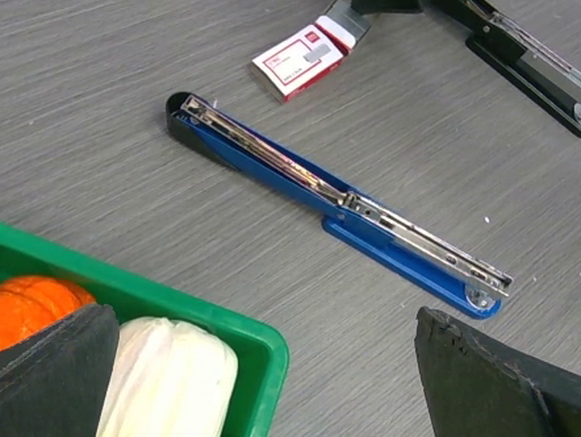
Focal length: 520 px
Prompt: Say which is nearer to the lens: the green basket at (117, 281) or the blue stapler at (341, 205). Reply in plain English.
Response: Looking at the green basket at (117, 281) and the blue stapler at (341, 205), what sits nearer the lens is the green basket.

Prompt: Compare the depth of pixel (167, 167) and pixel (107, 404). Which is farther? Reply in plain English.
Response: As for pixel (167, 167) and pixel (107, 404), the farther away is pixel (167, 167).

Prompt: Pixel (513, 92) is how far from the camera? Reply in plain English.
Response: Relative to the camera, pixel (513, 92) sits at a depth of 19.5in.

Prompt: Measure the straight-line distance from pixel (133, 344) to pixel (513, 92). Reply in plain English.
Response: The estimated distance from pixel (513, 92) to pixel (133, 344) is 16.4in.

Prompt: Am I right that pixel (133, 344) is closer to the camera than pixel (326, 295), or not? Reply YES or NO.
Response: YES

